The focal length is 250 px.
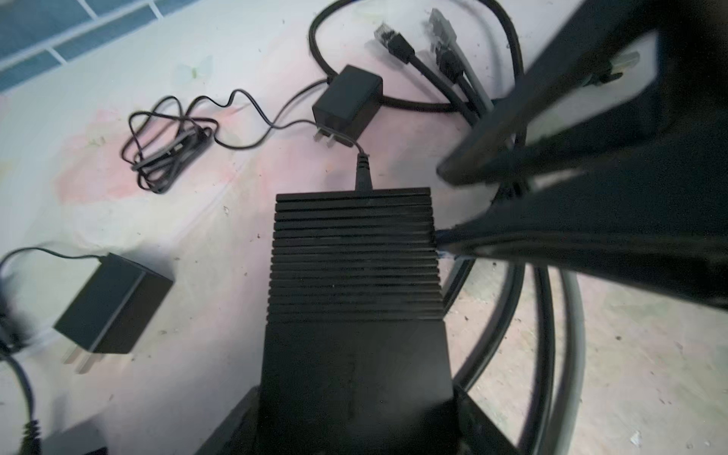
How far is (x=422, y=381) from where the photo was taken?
8.4 centimetres

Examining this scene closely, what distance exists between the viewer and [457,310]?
156mm

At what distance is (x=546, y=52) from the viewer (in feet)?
0.218

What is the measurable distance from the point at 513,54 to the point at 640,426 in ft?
0.797

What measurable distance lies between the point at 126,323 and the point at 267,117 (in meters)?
0.178

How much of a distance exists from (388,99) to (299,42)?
12.7 cm

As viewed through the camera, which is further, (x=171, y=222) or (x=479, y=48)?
(x=479, y=48)

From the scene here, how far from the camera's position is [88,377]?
16.3 cm

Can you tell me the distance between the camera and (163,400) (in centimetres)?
15.4

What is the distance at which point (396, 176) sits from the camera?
0.636ft

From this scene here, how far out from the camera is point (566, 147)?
89 millimetres

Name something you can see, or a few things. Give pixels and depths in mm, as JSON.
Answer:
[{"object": "black ribbed switch", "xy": [355, 276], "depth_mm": 95}]

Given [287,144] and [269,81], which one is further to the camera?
[269,81]

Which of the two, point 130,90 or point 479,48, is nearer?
point 479,48

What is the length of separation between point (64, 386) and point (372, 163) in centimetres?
25.0

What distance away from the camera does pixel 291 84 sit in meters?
0.242

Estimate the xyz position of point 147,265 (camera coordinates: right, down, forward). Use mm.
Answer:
(-152, 11, 188)

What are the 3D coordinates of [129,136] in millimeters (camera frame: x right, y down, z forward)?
(-210, -99, 238)
